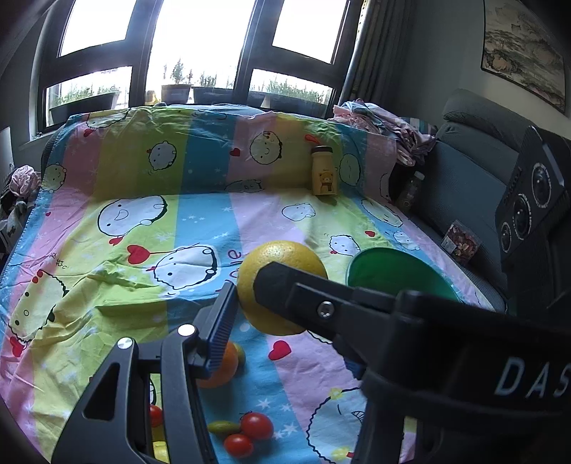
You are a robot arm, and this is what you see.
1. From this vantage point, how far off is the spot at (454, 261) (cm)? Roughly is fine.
~54 cm
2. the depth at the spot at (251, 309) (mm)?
~102 mm
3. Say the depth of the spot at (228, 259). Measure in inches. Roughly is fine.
~13 in
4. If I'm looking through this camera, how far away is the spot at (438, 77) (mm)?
~817 mm
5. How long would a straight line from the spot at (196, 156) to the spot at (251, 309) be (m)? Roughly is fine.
~0.50 m
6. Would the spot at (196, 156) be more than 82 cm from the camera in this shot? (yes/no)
no
